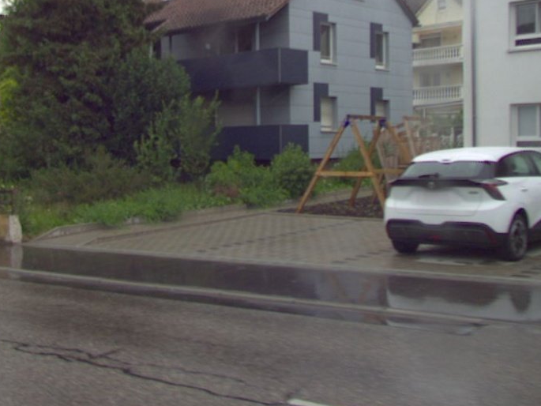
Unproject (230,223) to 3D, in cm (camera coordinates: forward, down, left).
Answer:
(1694, 44, 89)

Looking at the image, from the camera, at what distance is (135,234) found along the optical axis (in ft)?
53.5

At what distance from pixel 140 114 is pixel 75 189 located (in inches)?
175

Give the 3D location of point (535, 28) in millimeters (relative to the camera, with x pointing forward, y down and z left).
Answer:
(26209, -5391, -8202)

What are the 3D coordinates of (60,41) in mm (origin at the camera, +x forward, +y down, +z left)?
(23281, -4793, 6419)

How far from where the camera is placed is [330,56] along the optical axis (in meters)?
31.7

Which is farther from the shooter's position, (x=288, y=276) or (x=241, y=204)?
(x=241, y=204)

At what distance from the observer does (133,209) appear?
17186 millimetres

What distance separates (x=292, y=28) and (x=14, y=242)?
1732 cm

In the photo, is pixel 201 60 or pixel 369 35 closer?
pixel 201 60

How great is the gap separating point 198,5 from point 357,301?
911 inches

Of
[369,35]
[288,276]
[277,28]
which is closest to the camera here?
[288,276]

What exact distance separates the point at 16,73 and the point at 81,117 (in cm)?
721

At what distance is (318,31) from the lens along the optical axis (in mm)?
30776

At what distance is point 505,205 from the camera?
432 inches

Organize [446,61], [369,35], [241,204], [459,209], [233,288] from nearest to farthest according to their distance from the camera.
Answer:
[233,288] → [459,209] → [241,204] → [369,35] → [446,61]

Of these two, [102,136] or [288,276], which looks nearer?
[288,276]

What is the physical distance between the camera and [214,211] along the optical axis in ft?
62.4

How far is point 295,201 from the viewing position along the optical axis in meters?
21.6

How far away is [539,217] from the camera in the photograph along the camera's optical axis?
10.6 metres

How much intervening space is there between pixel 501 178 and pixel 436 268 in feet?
4.70

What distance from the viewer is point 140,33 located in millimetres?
22397

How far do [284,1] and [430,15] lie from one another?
114ft
